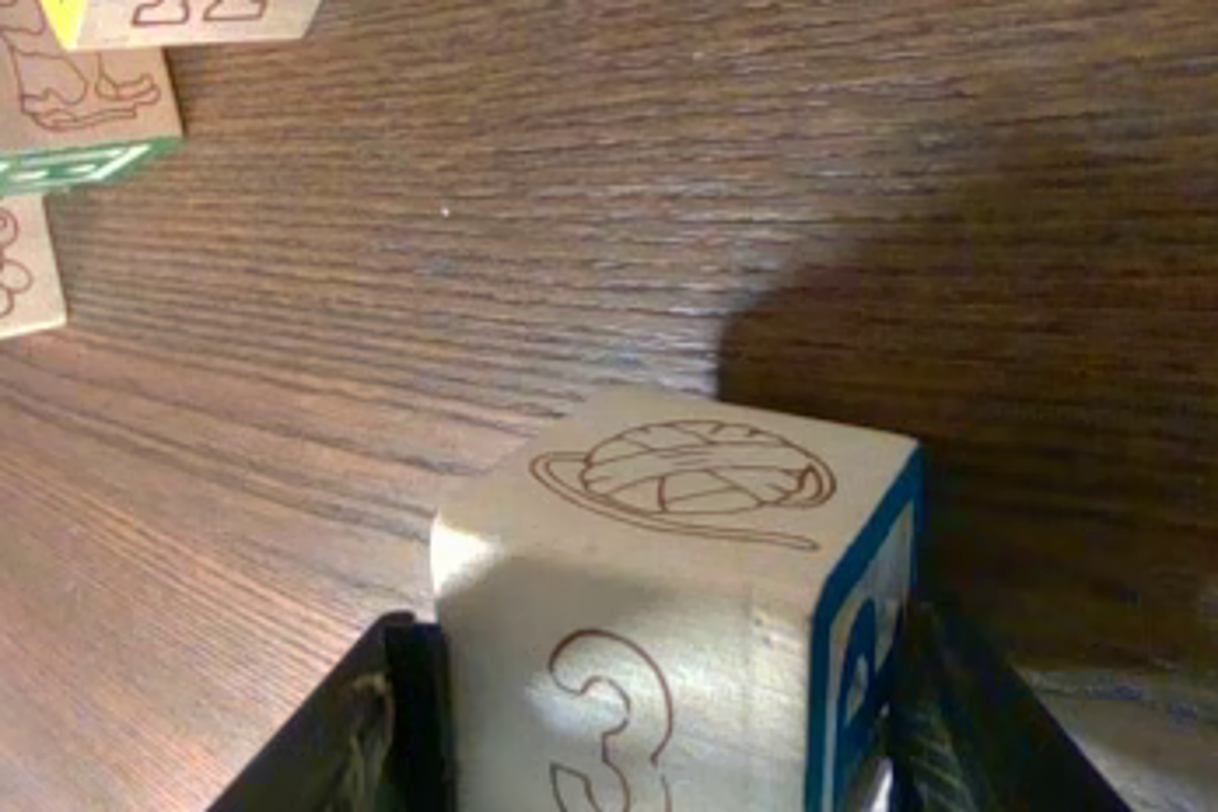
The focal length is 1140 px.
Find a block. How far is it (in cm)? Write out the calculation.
Location: (680, 547)
Endpoints: (438, 610), (887, 683)
Apparent size = √((887 - 438)² + (683 - 610)²) = 455 px
Real size ≈ 3.6 cm
Depth = focal length × real size / apparent size = 1140 × 3.6 / 455 = 9.0 cm
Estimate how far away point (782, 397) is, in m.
0.11
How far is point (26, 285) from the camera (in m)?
0.21
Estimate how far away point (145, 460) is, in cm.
20.8
